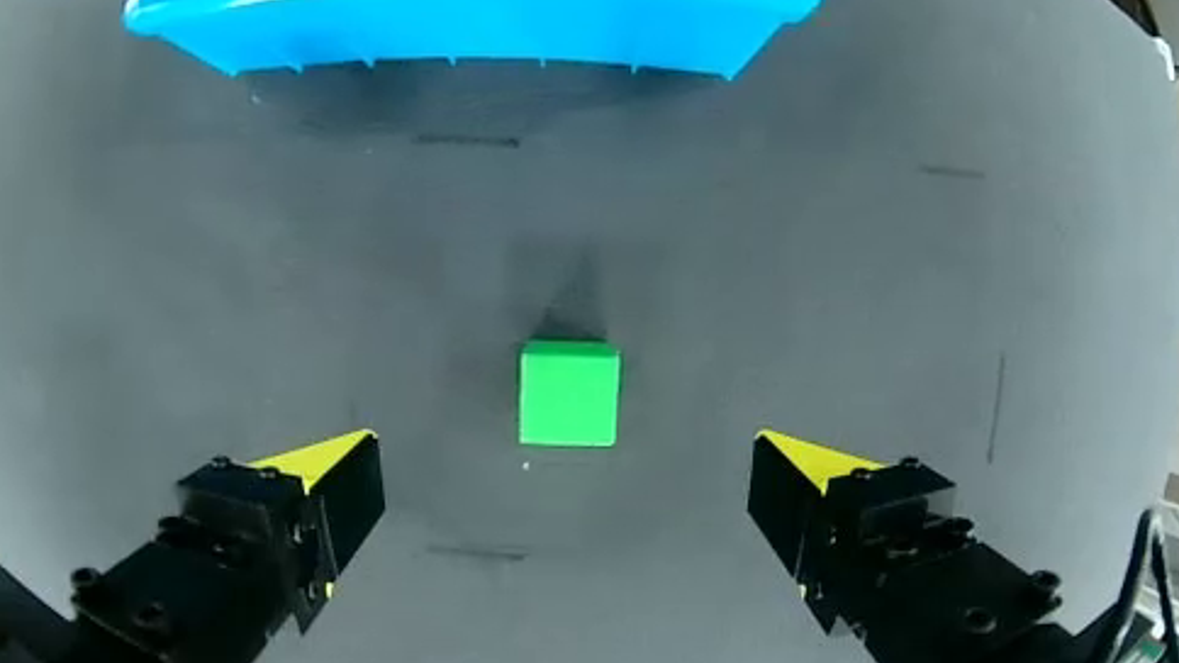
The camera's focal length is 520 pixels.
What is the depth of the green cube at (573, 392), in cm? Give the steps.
Physical size ≈ 2.9 cm
Edges: (520, 392), (617, 392)
Size in the image = 617 − 520 = 97 px
Distance = focal length × physical size ÷ size in the image = 520 × 2.9 ÷ 97 = 15.5 cm
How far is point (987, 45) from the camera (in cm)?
19.1
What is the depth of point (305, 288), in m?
0.175
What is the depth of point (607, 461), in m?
0.178
